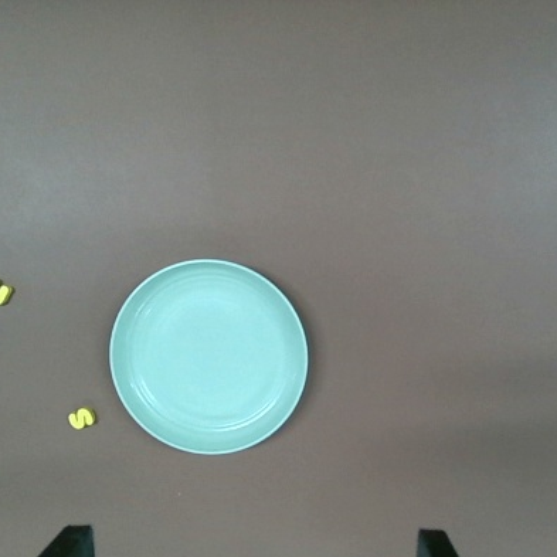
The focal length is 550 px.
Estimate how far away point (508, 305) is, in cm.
56.1
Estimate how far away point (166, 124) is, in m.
0.535
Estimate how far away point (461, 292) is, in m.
0.560
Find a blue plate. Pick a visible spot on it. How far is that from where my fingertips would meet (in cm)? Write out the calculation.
Where the fingertips would meet: pixel (260, 541), depth ≈ 16.4 cm
Blue plate: pixel (210, 357), depth ≈ 56.8 cm
Ahead = object depth - fingertip depth = 56.8 - 16.4 = 40.4 cm
Right of the fingertips ≈ -7.8 cm
Down from the fingertips ≈ -4.4 cm
Distance = sqrt(ahead^2 + right^2 + down^2) = sqrt(40.4^2 + (-7.8)^2 + (-4.4)^2) = 41.4 cm
